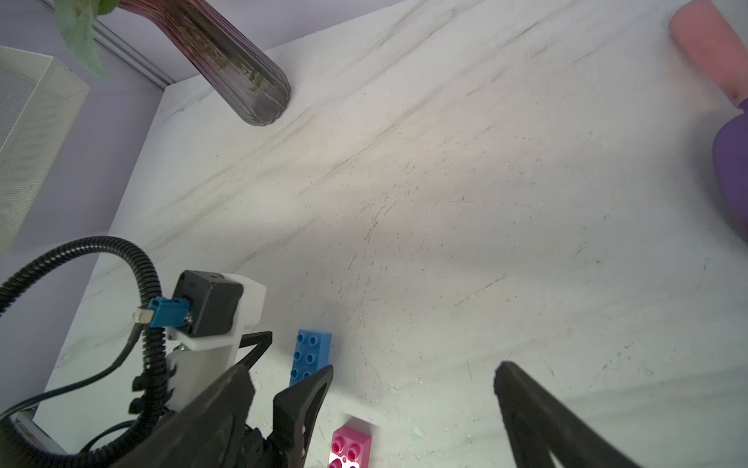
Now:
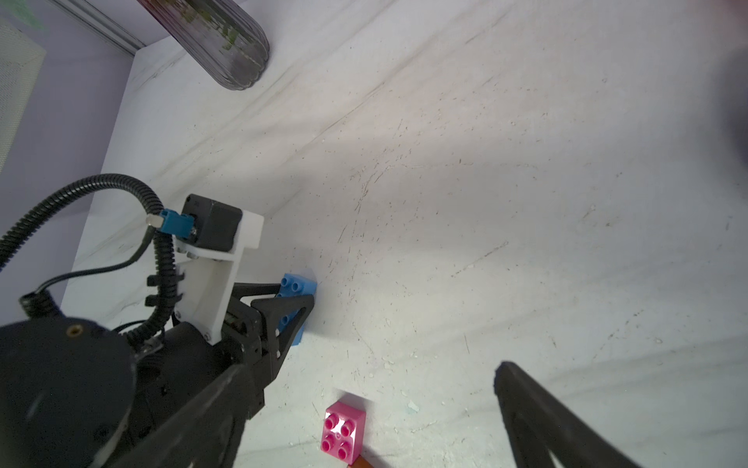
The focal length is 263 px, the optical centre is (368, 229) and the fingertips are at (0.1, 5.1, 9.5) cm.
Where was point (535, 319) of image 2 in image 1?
[533, 348]
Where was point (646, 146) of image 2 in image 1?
[630, 192]
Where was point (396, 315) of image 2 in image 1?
[402, 341]
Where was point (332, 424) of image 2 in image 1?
[339, 448]
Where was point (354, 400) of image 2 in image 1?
[360, 424]
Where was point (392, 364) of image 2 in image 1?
[397, 389]
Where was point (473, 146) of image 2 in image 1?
[474, 185]
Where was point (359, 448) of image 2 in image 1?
out of view
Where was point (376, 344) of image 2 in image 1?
[382, 369]
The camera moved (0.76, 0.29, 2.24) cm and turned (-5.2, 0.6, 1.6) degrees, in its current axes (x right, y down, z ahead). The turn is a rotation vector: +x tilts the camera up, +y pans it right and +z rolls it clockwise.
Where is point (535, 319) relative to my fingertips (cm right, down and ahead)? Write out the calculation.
In image 1: (533, 348)
Lens distortion: small
Corrected for the turn = (533, 348) rotated by (5.2, -0.6, -1.6) degrees = (526, 315)
Shift in x = 526 − 535 = -9 px, too small to triangulate
Depth by eye ≈ 20.6 cm
Right of the camera ≈ 13.1 cm
Down from the camera ≈ 6.6 cm
Offset = (right, down, depth) − fingertips = (13.1, 6.6, 20.6) − (0.1, 5.1, 9.5) = (13.0, 1.5, 11.1) cm
Between the fingers? no
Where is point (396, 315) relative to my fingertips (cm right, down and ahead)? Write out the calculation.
In image 1: (402, 341)
Lens distortion: small
Corrected for the turn = (402, 341) rotated by (5.2, -0.6, -1.6) degrees = (401, 313)
Shift in x = 401 − 396 = 5 px, too small to triangulate
Depth by eye ≈ 25.1 cm
Right of the camera ≈ 2.6 cm
Down from the camera ≈ 7.6 cm
Offset = (right, down, depth) − fingertips = (2.6, 7.6, 25.1) − (0.1, 5.1, 9.5) = (2.5, 2.5, 15.6) cm
Between the fingers? no
